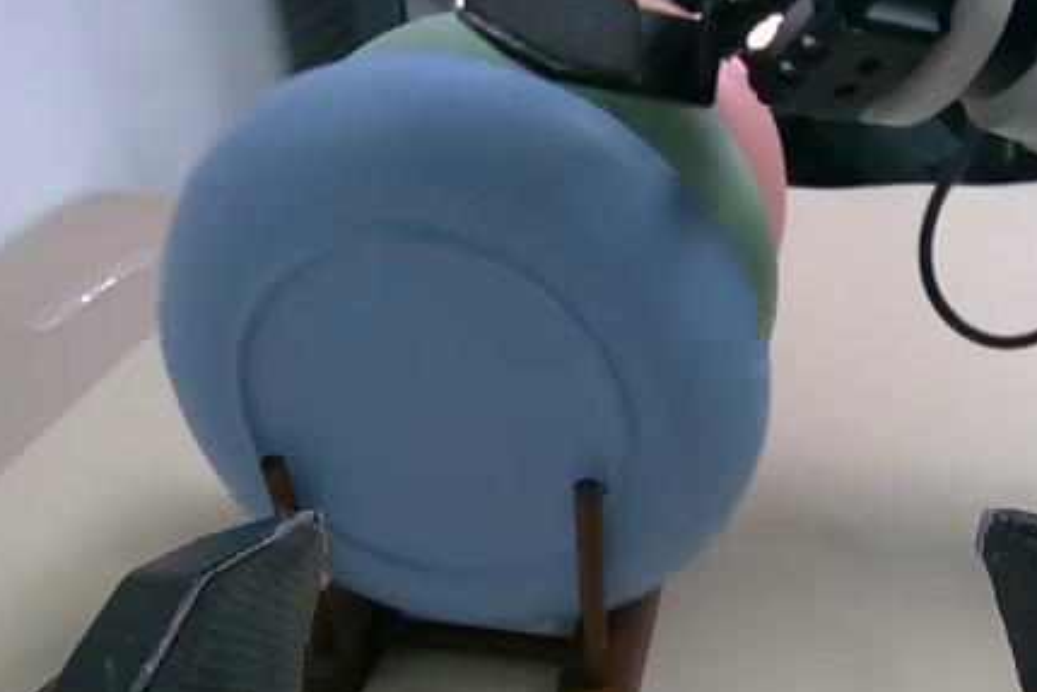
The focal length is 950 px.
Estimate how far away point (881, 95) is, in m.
0.245
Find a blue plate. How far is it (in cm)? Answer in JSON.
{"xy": [449, 297], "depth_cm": 24.2}
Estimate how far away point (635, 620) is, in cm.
32.4
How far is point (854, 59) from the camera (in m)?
0.230
